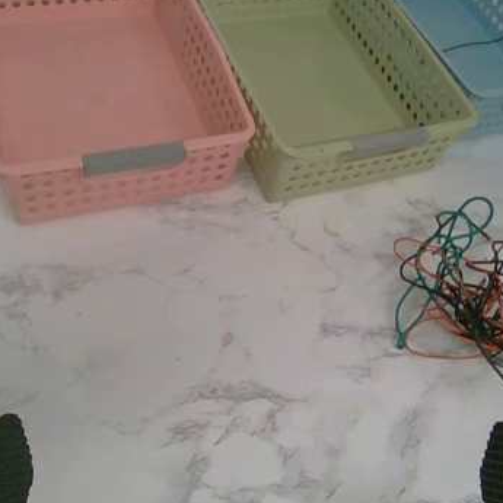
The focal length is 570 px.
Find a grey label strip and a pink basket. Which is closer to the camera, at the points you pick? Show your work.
Grey label strip: at (168, 153), depth ~ 44.3 cm
Pink basket: at (112, 107), depth ~ 56.3 cm
Comparison: 44.3 < 56.3
Answer: grey label strip
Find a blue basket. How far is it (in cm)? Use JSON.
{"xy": [478, 10], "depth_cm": 75.1}
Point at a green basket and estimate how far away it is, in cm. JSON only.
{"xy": [356, 105], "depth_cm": 63.0}
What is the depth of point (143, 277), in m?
0.477
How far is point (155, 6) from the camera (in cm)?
63.2
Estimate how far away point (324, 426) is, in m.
0.438
